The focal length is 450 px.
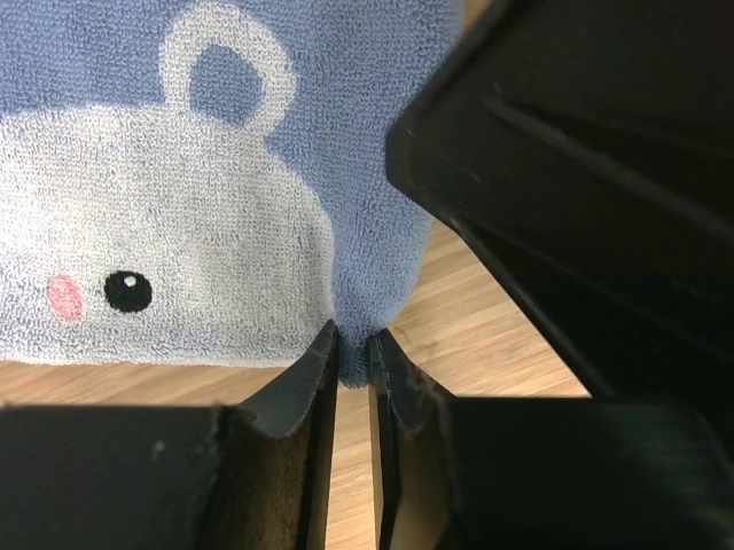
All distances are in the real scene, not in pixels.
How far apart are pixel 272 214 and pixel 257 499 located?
0.103 meters

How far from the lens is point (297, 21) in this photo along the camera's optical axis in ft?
0.374

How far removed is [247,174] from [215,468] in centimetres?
10.8

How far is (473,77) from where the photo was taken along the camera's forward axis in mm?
68

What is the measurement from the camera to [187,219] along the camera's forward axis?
0.429 ft

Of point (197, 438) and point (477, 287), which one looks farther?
point (477, 287)

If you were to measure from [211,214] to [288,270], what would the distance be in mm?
28

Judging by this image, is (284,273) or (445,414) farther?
(284,273)

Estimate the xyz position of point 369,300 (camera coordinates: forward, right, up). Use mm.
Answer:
(134, 1, -7)

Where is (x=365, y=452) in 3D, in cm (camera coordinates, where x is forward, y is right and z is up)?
(17.5, -0.1, -6.8)

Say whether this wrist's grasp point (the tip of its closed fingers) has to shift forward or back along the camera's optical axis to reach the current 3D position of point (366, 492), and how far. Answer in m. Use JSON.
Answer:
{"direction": "forward", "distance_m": 0.031}

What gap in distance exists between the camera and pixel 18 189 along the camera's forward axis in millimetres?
125

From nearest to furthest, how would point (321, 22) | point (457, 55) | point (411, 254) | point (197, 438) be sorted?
point (197, 438), point (457, 55), point (321, 22), point (411, 254)

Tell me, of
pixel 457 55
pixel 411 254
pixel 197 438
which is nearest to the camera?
pixel 197 438

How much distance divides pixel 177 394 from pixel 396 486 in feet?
0.443

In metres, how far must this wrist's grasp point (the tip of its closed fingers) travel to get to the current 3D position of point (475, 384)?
0.050

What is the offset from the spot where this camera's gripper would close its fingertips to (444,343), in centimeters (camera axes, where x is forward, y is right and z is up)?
(1.0, 3.0, -0.5)

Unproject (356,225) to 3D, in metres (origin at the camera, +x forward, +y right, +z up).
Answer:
(0.129, -0.003, 0.015)

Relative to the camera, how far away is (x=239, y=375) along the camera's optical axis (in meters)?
0.164

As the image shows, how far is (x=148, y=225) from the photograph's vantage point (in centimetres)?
13.1

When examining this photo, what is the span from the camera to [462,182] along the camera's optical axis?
0.078 metres

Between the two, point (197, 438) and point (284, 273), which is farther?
point (284, 273)

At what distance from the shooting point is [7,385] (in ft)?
0.546

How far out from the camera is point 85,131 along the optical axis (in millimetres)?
121

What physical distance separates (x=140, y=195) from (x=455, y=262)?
9.9 cm

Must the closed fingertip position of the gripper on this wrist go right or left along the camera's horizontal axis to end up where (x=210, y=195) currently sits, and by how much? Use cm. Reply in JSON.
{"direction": "left", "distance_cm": 4.2}
